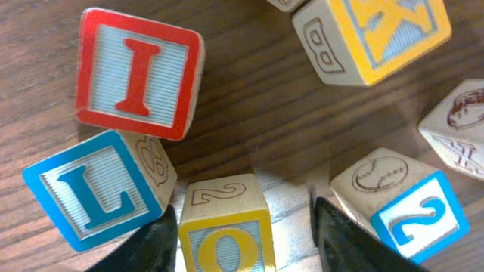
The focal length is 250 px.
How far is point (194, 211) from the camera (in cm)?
8.1
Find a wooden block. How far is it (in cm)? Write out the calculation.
Pixel: (101, 185)
Endpoints: (84, 141), (126, 231)
Apparent span = √((126 − 84)² + (231 − 141)²) = 99 px
True span ≈ 2.9 cm
Distance = focal length × true span / apparent span = 250 × 2.9 / 99 = 7.3 cm
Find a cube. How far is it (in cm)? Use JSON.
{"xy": [365, 36], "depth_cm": 6.9}
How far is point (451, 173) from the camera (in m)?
0.117
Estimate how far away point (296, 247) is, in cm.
11.7
